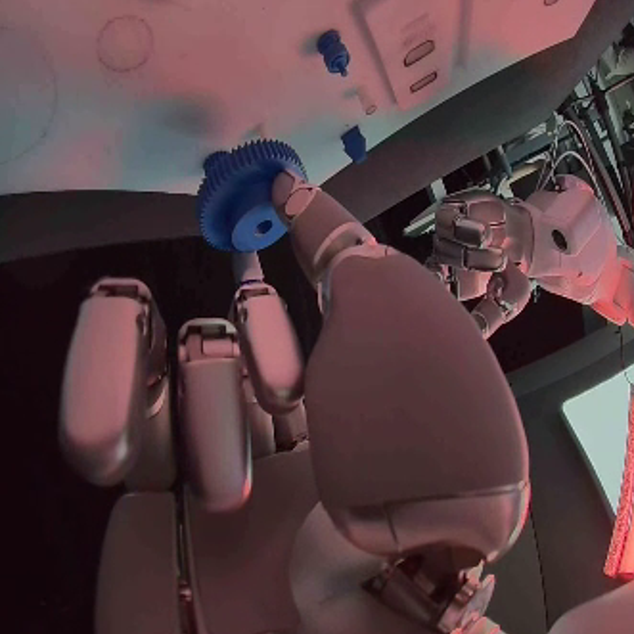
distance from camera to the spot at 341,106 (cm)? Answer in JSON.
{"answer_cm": 17.1}
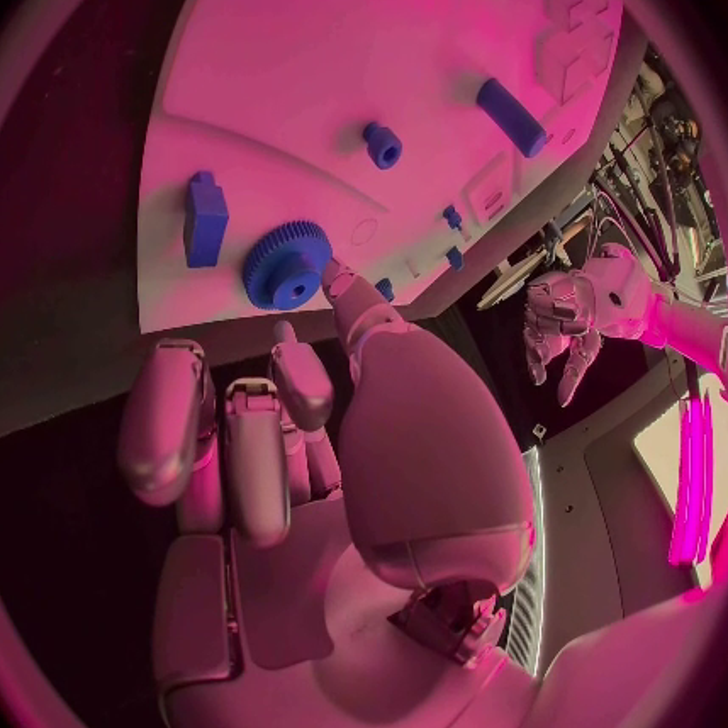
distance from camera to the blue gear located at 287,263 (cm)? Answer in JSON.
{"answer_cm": 12.0}
